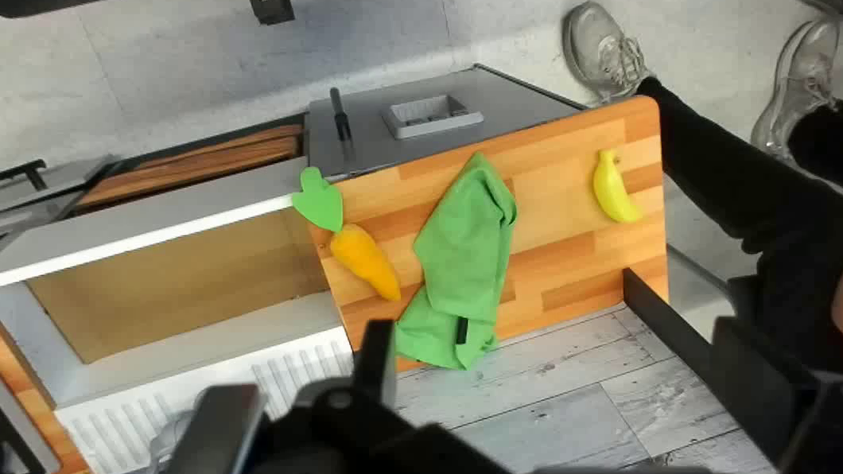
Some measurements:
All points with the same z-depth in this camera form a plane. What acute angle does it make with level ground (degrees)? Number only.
23
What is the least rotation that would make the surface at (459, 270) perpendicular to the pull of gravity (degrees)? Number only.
14
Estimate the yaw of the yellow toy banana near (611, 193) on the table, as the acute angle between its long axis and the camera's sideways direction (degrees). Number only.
57
